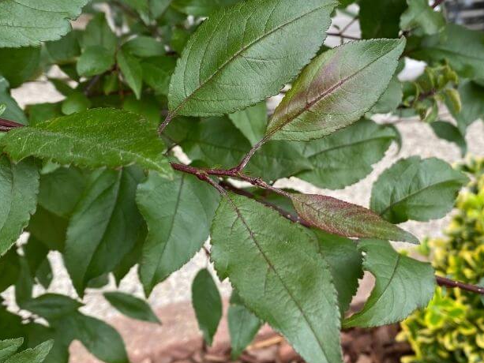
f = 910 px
length of the reddish new leaf at pixel (346, 218) (centimetres): 4.7
the green leaf at pixel (281, 281) camera range (centimetres): 30.6
